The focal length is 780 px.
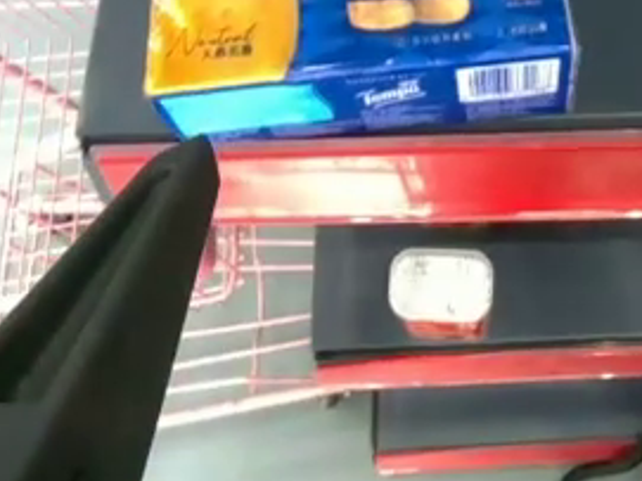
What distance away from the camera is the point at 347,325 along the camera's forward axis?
2.377 ft

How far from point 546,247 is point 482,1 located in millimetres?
470

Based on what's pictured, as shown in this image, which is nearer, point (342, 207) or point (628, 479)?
point (342, 207)

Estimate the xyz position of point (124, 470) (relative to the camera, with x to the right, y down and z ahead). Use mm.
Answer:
(-23, 27, 99)

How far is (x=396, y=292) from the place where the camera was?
2.071 ft

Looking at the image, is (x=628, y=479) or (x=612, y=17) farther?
(x=628, y=479)

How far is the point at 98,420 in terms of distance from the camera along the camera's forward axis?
3.64 inches

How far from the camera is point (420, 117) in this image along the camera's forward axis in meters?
0.298

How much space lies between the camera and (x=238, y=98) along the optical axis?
293 millimetres

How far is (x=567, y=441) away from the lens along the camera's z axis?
1.029 m

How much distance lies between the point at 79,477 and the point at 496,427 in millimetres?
1029

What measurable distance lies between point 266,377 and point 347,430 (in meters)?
0.146

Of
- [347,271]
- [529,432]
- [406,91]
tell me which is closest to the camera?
[406,91]

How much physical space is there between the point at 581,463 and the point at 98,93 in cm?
94.1

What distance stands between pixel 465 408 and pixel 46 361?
1024mm

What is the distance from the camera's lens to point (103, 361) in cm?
9.3

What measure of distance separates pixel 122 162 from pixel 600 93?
204mm

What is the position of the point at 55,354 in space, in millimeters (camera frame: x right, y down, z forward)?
(-30, 13, 96)

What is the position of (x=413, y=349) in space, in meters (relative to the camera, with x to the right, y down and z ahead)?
(0.087, 0.099, 0.709)

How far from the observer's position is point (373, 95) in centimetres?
28.7

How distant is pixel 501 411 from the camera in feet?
3.466

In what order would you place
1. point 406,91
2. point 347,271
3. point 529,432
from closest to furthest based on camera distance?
point 406,91 → point 347,271 → point 529,432

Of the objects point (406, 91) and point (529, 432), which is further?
point (529, 432)
